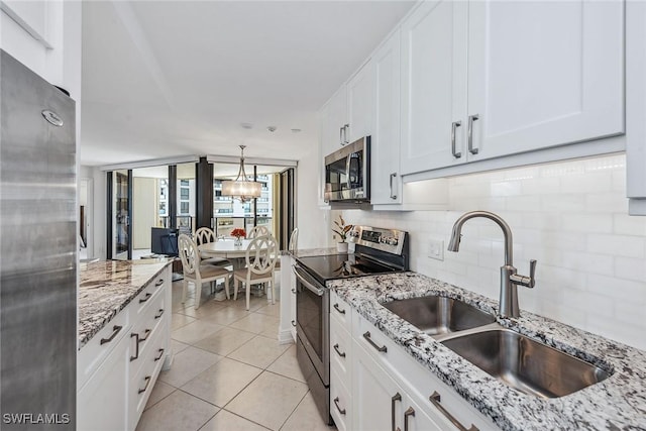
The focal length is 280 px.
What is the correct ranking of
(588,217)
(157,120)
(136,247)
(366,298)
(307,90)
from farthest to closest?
(136,247)
(157,120)
(307,90)
(366,298)
(588,217)

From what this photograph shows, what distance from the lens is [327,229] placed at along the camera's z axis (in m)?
4.02

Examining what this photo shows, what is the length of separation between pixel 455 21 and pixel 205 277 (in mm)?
3656

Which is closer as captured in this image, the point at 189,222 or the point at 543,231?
the point at 543,231

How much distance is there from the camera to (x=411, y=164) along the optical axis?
4.38ft

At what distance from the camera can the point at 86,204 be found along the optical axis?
6.25 metres

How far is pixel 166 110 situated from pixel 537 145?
3110mm

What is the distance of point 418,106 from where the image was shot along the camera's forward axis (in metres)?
1.29

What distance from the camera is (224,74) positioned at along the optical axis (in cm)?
203

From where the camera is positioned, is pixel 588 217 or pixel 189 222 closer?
pixel 588 217

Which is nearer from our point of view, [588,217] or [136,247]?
[588,217]

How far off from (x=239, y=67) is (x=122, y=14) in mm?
699

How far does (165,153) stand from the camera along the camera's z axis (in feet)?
16.8

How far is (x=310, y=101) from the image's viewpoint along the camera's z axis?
253 centimetres

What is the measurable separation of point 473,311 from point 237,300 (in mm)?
3347

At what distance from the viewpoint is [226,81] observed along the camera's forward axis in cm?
215

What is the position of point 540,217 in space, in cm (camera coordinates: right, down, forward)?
(85, 1, 109)

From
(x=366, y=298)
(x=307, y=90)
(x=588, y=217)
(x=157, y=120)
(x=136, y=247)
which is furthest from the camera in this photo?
(x=136, y=247)

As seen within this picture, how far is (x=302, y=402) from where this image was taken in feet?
6.11

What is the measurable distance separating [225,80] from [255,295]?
2998mm

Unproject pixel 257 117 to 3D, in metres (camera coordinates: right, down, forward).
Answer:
(-0.71, -1.06, 3.02)

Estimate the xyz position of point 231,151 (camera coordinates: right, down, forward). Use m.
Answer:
(-1.63, -1.13, 4.96)

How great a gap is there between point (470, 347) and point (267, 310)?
2.88m
